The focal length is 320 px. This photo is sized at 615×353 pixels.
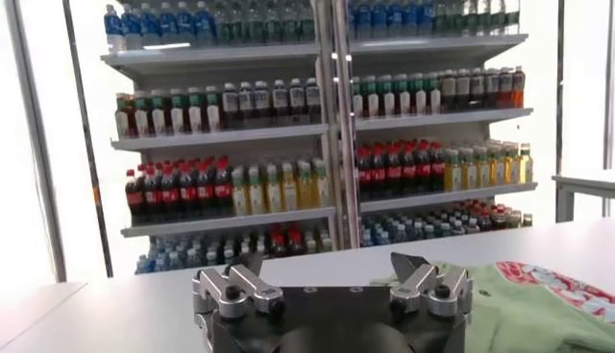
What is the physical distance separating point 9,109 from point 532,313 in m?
2.431

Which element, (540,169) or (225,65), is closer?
(225,65)

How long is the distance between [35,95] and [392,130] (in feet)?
6.505

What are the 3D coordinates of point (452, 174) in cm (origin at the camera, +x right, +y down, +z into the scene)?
(66.0, -3.4, 144.3)

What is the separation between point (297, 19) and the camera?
1.327m

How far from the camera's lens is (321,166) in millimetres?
1367

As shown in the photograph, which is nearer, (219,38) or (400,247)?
(400,247)

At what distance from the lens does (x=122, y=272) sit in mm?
1839

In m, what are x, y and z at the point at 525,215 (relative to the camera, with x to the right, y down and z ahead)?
(1.053, 0.164, 1.521)

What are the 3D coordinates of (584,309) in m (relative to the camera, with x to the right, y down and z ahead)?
(0.322, 0.148, 0.365)

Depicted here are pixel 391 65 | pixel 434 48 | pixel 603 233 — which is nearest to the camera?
pixel 603 233

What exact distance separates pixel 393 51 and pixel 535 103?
4.151 feet

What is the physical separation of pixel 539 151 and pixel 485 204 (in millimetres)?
863

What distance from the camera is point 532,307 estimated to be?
37.2cm

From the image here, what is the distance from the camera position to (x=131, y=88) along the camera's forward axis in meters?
1.695

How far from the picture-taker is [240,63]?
1412 mm

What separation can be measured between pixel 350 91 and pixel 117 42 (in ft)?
3.139

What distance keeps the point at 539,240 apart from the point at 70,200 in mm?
2232

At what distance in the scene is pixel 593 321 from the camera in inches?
13.38

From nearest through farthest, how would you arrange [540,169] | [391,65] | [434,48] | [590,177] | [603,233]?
[603,233] → [590,177] → [434,48] → [391,65] → [540,169]

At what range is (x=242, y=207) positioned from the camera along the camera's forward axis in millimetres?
1337

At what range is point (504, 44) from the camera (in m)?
1.456
